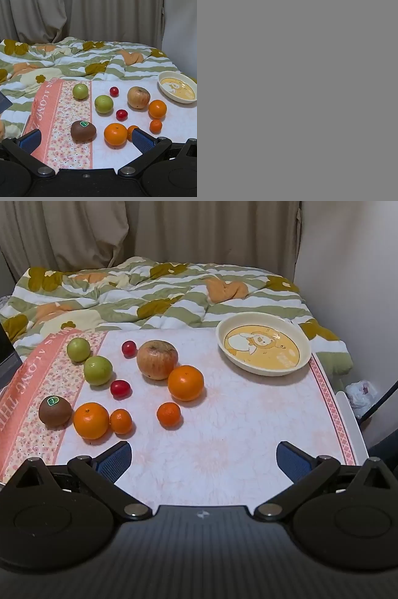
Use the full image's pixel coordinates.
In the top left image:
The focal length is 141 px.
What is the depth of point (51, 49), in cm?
116.6
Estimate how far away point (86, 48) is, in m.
1.251
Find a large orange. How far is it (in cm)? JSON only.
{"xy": [115, 134], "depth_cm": 30.9}
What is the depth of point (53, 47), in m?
1.188
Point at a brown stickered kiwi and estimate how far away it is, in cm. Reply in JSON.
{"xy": [83, 131], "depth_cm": 32.6}
